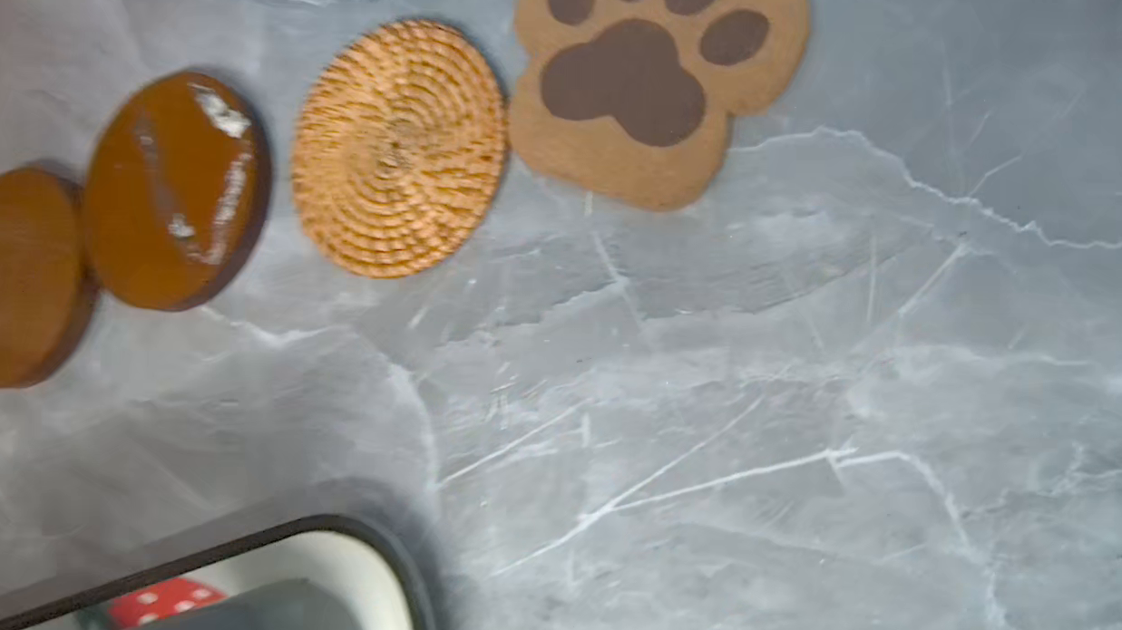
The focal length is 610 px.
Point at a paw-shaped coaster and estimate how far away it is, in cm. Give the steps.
Pixel: (661, 20)
Edges: (515, 17), (797, 64)
Span in pixels = √((797 - 515)² + (64 - 17)²) = 286 px
True span ≈ 11.6 cm
Distance from the camera = focal length × true span / span in pixels = 610 × 11.6 / 286 = 24.7 cm
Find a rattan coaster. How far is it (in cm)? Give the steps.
Pixel: (401, 130)
Edges: (359, 274), (439, 24)
Span in pixels = √((439 - 359)² + (274 - 24)²) = 262 px
True span ≈ 10.7 cm
Distance from the camera = focal length × true span / span in pixels = 610 × 10.7 / 262 = 24.9 cm
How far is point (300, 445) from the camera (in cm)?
26.6
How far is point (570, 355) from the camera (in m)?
0.236
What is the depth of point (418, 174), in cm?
26.0
